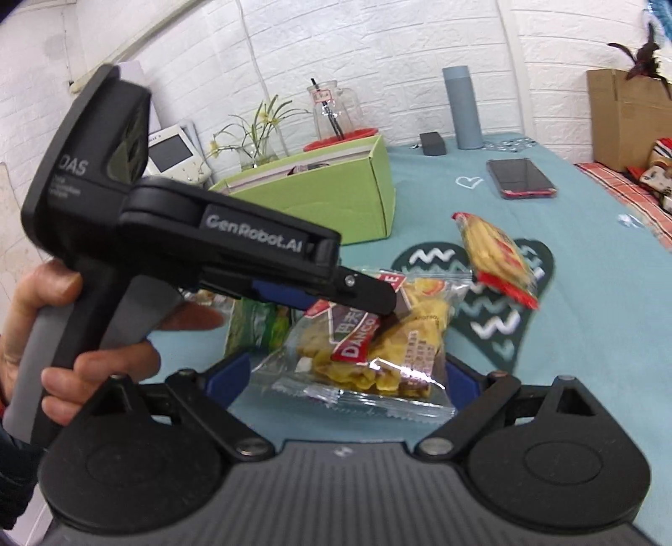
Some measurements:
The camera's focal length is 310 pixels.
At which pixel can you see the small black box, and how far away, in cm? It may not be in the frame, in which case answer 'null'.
[433, 143], 59.3 cm
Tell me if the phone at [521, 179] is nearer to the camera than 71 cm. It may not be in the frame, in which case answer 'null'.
yes
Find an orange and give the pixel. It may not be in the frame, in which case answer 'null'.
null
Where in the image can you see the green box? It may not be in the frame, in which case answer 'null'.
[336, 202]
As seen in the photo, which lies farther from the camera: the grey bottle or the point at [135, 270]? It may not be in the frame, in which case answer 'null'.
the grey bottle
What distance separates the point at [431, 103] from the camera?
69.6 cm
